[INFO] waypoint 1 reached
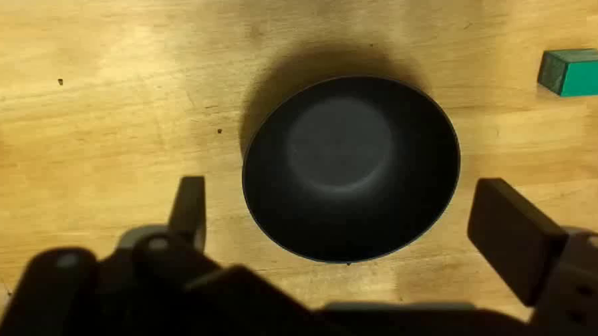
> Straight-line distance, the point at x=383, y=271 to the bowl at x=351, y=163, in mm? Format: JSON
{"result_mm": 139}
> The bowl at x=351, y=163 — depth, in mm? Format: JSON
{"result_mm": 452}
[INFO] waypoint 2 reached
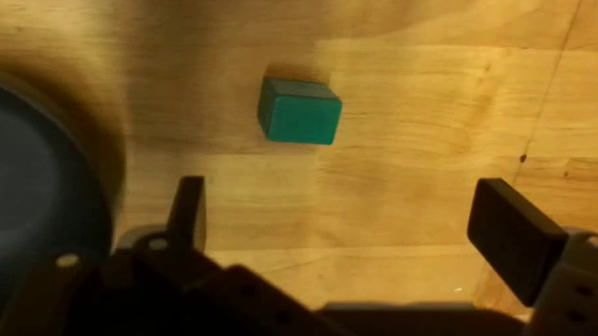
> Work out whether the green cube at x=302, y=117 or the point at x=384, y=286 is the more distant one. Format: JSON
{"result": "point at x=384, y=286"}
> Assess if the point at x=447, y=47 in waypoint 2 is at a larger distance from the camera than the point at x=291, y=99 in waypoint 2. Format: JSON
{"result": true}
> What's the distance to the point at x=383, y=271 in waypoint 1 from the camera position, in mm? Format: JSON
{"result_mm": 522}
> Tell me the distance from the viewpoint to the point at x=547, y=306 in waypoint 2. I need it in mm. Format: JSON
{"result_mm": 91}
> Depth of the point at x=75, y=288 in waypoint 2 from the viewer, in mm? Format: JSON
{"result_mm": 94}
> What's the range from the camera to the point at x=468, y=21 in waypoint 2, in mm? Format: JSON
{"result_mm": 318}
